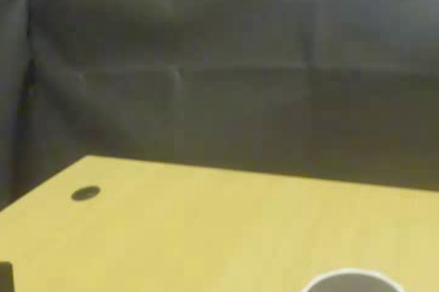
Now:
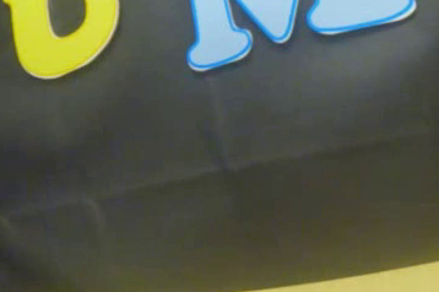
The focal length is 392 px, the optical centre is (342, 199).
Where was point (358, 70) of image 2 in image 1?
out of view
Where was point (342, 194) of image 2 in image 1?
[406, 119]
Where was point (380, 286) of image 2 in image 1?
[415, 203]
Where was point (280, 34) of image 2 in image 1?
out of view
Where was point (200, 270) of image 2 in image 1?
[257, 158]
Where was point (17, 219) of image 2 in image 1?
[95, 82]
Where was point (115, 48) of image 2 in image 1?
out of view
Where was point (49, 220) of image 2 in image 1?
[127, 88]
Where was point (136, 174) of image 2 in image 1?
[227, 61]
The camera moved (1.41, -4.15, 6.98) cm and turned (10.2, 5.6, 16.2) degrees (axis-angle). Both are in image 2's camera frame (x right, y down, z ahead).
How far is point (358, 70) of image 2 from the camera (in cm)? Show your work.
In image 1: out of view, so can't triangulate
Estimated depth: about 50.3 cm
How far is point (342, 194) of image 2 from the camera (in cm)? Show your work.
In image 1: (406, 119)
Lens distortion: too large to triangulate
Estimated depth: about 56.4 cm
